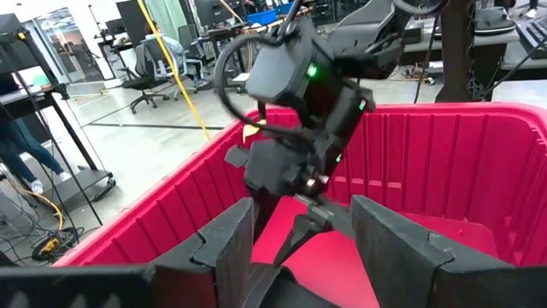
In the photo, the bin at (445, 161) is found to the right of the gripper.
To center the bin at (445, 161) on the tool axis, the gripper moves 25.1 cm right and 9.5 cm down.
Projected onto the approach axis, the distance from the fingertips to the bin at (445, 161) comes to 30.2 cm.
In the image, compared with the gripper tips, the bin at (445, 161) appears higher.
